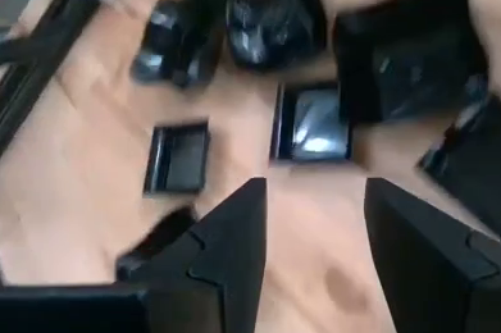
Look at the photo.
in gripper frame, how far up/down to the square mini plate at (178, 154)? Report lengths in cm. Down: 9.4 cm.
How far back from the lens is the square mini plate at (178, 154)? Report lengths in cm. 35.5 cm.
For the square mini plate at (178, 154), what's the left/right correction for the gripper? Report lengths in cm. Left: 9.9 cm.
